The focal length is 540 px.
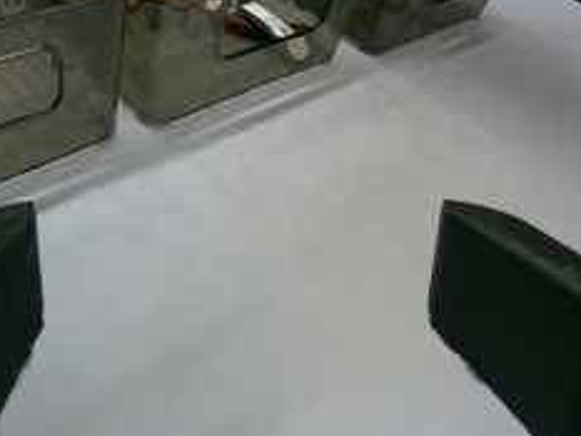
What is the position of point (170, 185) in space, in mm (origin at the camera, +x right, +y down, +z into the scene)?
(-55, -15, 244)

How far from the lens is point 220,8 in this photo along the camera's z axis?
0.24 meters

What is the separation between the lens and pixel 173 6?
8.53 inches

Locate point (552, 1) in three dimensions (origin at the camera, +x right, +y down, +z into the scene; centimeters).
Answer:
(23.7, -20.1, 53.8)

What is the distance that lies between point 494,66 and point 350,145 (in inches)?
6.79

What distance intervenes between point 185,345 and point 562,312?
14.0cm

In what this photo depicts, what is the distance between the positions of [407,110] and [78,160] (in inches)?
7.87

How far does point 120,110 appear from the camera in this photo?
0.878ft

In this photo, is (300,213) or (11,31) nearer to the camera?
(11,31)

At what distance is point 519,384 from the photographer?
0.09 meters

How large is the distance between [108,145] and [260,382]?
13.2cm

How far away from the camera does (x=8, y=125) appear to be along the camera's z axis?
0.20 m

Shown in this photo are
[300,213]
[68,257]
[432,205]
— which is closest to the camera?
[68,257]

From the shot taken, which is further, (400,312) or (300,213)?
(300,213)

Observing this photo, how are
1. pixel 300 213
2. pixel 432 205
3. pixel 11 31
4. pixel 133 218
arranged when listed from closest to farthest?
1. pixel 11 31
2. pixel 133 218
3. pixel 300 213
4. pixel 432 205

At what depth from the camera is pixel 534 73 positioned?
1.380ft

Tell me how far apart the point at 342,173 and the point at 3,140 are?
0.537 feet

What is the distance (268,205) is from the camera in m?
0.25

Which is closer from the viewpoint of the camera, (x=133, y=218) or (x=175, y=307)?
(x=175, y=307)

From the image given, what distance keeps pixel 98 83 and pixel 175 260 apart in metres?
0.08

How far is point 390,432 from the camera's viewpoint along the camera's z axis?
0.651ft

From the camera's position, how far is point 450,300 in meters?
0.10

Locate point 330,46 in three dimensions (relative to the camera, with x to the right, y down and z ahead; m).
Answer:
(0.023, -0.106, 0.338)
